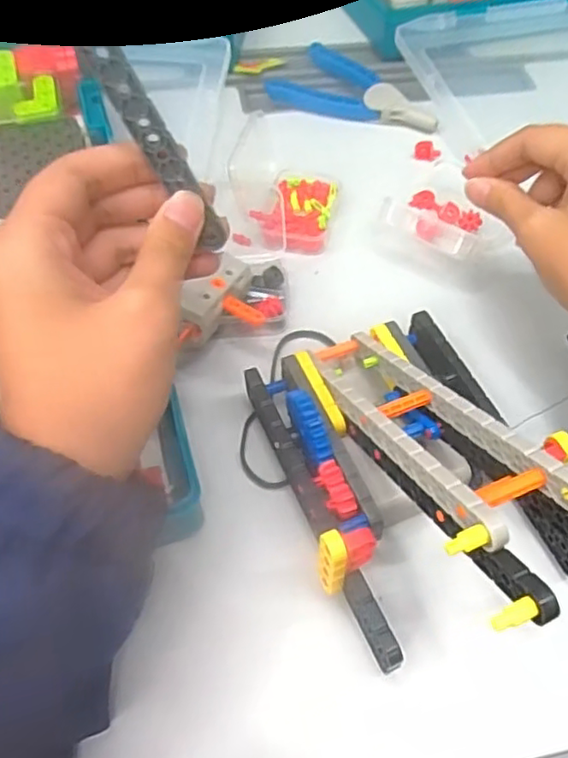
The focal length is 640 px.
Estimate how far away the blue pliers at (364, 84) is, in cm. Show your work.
Opposite edges: (263, 85), (438, 122)
Real size parallel to the image plane ≈ 13.8 cm
Size in the image = √((438 - 263)² + (122 - 85)²) = 179 px
Depth = focal length · real size / size in the image = 640 · 13.8 / 179 = 49.3 cm
